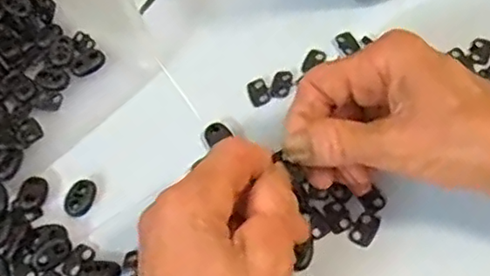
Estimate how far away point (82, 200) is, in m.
0.353
